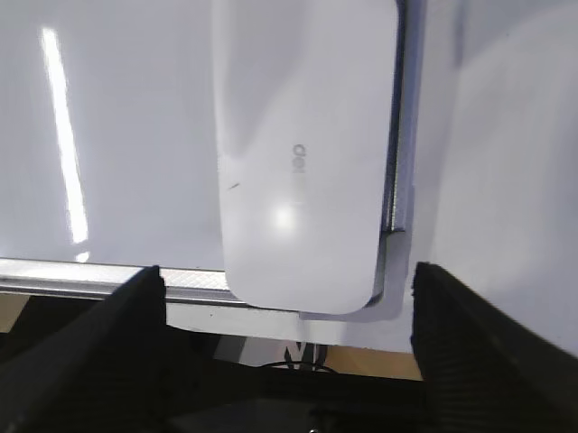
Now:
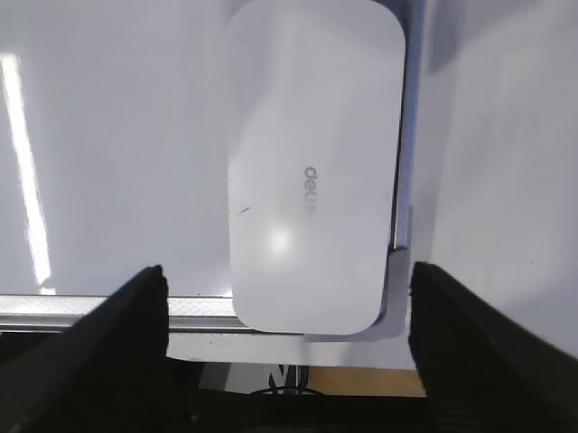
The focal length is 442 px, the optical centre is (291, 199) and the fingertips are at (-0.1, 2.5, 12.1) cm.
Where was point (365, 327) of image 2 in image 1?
[358, 308]
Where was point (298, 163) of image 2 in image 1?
[287, 140]
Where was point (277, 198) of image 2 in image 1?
[267, 175]
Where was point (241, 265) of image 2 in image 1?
[233, 242]
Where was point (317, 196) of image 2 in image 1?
[306, 173]
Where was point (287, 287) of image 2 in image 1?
[279, 264]
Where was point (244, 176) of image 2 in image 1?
[234, 151]
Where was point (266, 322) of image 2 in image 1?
[258, 298]
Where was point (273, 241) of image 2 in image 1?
[265, 218]
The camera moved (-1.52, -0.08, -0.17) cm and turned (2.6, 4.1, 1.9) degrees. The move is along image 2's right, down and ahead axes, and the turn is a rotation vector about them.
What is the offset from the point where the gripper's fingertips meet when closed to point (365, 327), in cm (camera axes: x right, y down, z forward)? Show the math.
Match in image 1: (358, 308)
Lens distortion: small
Without the rotation = (358, 308) rotated by (-2.6, -4.1, -1.9) degrees = (330, 327)
Shift in x = 330 - 365 = -35 px
Pixels from centre = 330 - 291 = 39 px
Depth = (focal length · move right - pixels from centre · move ahead) / shift = (442 · (-1.52) - 39 · (-0.17)) / (-35) = (-671.84 - (-6.63)) / (-35) = -665.21 / (-35) = 19.0 cm
Right of the camera = (x - centre x) · depth / focal length = (365 - 291) · 19.0 / 442 = 3.2 cm
Down from the camera = (y - centre y) · depth / focal length = (327 - 199) · 19.0 / 442 = 5.5 cm
Offset = (right, down, depth) - fingertips = (3.2, 5.5, 19.0) - (-0.1, 2.5, 12.1) = (3.3, 3.0, 6.9) cm
If I closed now, would that point be between the fingertips? no
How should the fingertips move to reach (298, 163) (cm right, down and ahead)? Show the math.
Match in image 1: (287, 140)
Lens distortion: small
Without the rotation = (287, 140) rotated by (-2.6, -4.1, -1.9) degrees = (254, 161)
Shift in x = 254 - 298 = -44 px
Pixels from centre = 254 - 291 = -37 px
Depth = (focal length · move right - pixels from centre · move ahead) / shift = (442 · (-1.52) - (-37) · (-0.17)) / (-44) = (-671.84 - 6.29) / (-44) = -678.13 / (-44) = 15.4 cm
Right of the camera = (x - centre x) · depth / focal length = (298 - 291) · 15.4 / 442 = 0.2 cm
Down from the camera = (y - centre y) · depth / focal length = (163 - 199) · 15.4 / 442 = -1.3 cm
Offset = (right, down, depth) - fingertips = (0.2, -1.3, 15.4) - (-0.1, 2.5, 12.1) = (0.3, -3.8, 3.3) cm
If I closed now, would that point be between the fingertips? no
